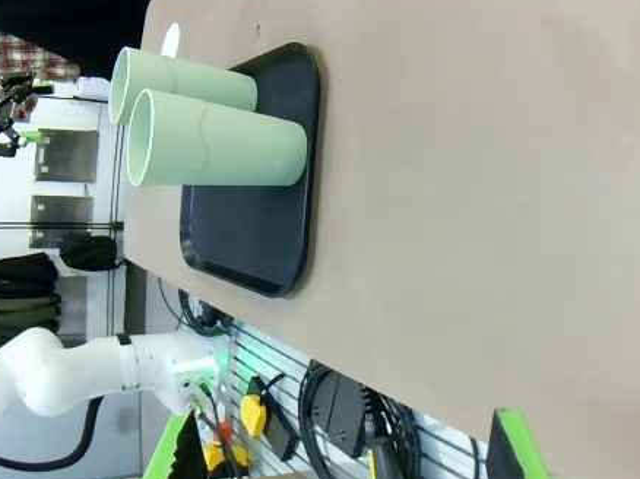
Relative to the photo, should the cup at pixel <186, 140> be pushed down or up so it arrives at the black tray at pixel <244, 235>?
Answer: down
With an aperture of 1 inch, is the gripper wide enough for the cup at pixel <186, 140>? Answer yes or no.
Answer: No
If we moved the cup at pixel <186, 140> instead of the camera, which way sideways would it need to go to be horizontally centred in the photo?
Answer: right
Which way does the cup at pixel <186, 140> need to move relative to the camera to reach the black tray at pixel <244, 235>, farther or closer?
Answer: farther
